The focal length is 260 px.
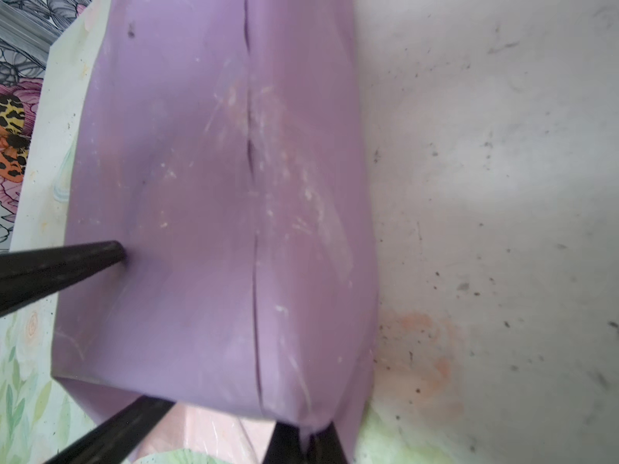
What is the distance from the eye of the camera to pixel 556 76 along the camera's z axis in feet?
0.353

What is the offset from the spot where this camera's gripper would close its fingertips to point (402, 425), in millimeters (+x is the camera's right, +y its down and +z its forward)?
(44, 23, 18)

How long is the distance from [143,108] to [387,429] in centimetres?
16.3

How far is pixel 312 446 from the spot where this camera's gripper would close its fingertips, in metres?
0.031

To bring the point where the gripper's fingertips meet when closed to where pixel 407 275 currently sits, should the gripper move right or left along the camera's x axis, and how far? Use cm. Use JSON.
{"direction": "right", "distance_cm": 4.8}

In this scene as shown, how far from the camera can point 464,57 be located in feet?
0.412

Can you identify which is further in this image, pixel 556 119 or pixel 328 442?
pixel 556 119

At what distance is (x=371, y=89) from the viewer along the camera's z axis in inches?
5.74

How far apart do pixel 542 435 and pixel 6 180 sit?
2.577ft

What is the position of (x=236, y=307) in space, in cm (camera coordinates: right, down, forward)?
(-1.9, 1.9, 6.6)

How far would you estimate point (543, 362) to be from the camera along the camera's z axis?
0.093 metres

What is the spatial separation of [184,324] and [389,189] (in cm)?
10.5

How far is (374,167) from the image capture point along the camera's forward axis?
0.449 ft

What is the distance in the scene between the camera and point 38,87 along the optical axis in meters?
0.535

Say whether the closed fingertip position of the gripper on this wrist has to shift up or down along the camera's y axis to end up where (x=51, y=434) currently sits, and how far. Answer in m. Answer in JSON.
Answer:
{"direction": "down", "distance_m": 0.147}

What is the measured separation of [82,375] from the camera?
99mm

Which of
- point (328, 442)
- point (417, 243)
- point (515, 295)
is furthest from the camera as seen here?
point (417, 243)

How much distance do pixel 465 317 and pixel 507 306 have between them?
1.5cm

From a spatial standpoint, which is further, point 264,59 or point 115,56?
point 115,56

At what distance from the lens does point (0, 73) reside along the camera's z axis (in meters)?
0.492

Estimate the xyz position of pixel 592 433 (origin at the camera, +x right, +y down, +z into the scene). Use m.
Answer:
(0.092, 0.061, 0.083)

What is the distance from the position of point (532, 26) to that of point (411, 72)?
47mm

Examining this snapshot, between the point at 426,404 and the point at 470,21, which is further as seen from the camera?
the point at 470,21

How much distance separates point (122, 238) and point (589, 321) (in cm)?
17.2

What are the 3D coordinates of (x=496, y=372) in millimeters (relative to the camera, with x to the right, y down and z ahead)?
(71, 50, 98)

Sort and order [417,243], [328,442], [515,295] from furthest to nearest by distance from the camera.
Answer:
[417,243] > [515,295] > [328,442]

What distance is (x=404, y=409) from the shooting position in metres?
0.110
